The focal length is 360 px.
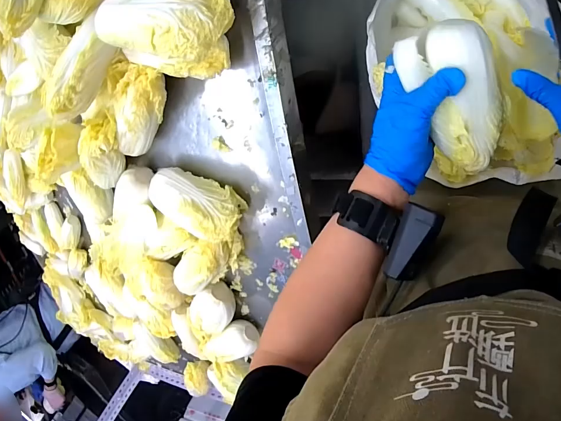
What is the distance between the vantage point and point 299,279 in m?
0.33

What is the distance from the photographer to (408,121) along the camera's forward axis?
0.29m

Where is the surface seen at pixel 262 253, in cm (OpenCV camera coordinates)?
(-2.8, 6.5, 55.4)

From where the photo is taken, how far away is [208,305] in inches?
23.77

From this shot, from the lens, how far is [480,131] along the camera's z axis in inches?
11.32

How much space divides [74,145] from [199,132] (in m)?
0.21

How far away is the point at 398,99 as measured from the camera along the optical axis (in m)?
0.30

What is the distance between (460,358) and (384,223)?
0.18 metres

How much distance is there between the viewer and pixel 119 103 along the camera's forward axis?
0.43 m

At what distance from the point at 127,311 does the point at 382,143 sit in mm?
693

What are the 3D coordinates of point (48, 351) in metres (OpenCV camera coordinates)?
(-0.820, 0.426, 0.965)

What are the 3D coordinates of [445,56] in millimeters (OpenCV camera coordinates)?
(132, -136, 263)

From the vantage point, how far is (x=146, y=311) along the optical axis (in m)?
0.72

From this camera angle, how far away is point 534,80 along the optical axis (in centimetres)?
23.3

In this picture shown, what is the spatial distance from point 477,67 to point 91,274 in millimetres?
847

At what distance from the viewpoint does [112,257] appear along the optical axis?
1.964 ft

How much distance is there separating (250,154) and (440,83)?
0.27 meters
